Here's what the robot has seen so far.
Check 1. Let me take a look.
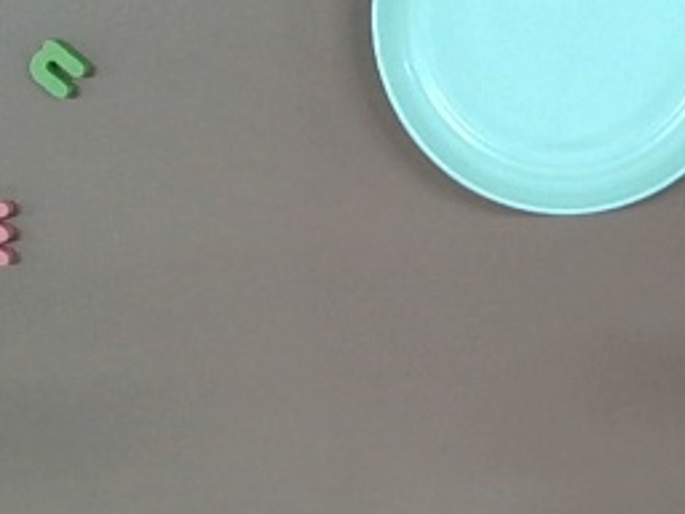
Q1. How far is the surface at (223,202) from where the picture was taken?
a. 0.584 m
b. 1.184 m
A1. a. 0.584 m

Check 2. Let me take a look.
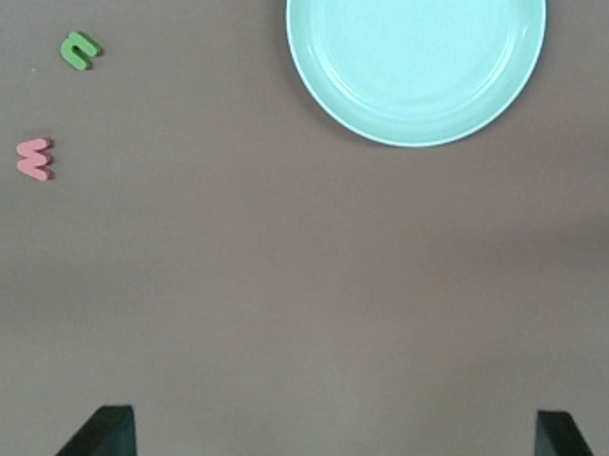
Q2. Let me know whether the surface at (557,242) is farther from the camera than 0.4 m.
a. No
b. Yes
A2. b. Yes

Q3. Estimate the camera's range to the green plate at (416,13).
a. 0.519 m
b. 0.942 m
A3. a. 0.519 m

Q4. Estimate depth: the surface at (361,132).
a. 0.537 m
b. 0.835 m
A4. a. 0.537 m

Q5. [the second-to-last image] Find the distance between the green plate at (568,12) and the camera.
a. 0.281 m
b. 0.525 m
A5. b. 0.525 m

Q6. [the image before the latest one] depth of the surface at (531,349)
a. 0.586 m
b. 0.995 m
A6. a. 0.586 m

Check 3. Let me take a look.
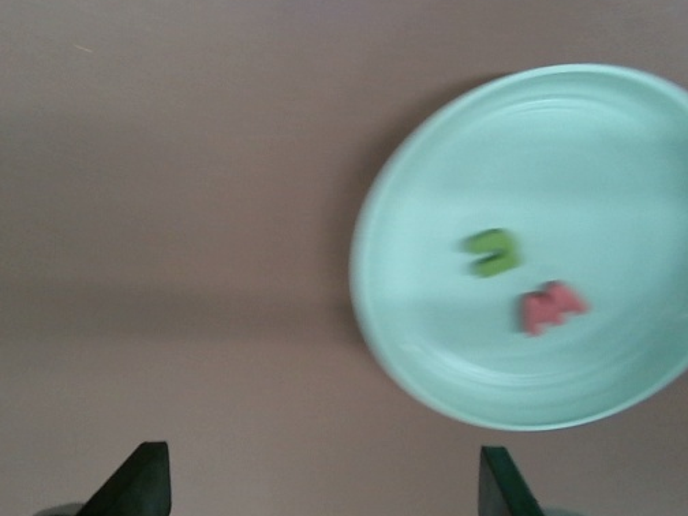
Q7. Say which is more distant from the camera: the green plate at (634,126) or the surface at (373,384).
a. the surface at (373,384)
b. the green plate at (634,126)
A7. a. the surface at (373,384)

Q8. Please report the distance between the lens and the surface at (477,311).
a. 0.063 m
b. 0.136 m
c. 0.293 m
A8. c. 0.293 m

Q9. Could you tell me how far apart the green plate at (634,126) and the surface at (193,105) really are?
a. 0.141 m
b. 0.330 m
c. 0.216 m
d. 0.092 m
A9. c. 0.216 m

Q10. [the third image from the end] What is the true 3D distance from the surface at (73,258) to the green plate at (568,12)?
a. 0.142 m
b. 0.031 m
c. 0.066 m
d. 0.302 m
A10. d. 0.302 m

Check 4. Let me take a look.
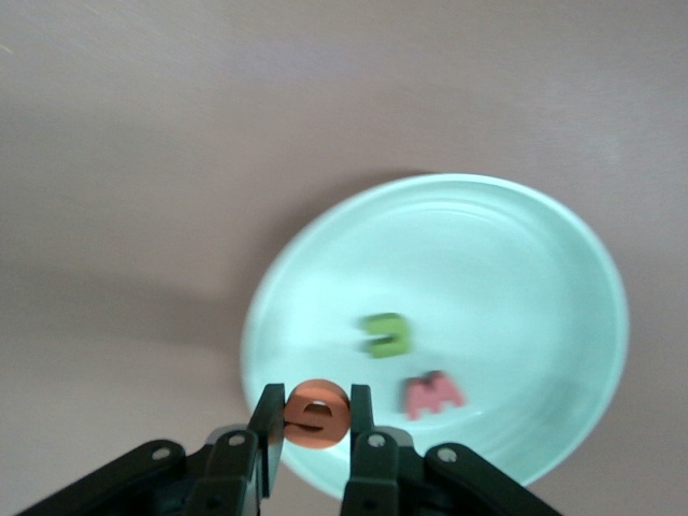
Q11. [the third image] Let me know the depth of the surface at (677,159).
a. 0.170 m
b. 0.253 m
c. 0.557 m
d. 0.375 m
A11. b. 0.253 m

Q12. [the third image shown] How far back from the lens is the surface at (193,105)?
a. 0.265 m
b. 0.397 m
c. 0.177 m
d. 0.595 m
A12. a. 0.265 m

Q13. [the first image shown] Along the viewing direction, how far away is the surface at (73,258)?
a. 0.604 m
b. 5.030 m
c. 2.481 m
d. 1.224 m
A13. a. 0.604 m

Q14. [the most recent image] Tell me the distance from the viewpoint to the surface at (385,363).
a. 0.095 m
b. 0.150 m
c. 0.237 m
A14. c. 0.237 m

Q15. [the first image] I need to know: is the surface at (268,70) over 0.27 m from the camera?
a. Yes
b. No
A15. a. Yes

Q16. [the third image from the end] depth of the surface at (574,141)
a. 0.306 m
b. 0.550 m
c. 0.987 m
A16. b. 0.550 m

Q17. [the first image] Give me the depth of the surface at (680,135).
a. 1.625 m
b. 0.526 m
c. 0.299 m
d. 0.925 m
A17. b. 0.526 m

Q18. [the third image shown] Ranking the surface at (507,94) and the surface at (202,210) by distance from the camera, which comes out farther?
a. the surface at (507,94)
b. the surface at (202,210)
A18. b. the surface at (202,210)

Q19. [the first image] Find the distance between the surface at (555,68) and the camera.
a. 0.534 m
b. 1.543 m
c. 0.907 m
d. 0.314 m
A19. a. 0.534 m

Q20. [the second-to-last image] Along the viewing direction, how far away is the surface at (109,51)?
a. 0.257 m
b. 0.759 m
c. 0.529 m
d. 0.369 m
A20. a. 0.257 m

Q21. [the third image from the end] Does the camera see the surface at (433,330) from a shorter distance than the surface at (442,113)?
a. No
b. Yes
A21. a. No

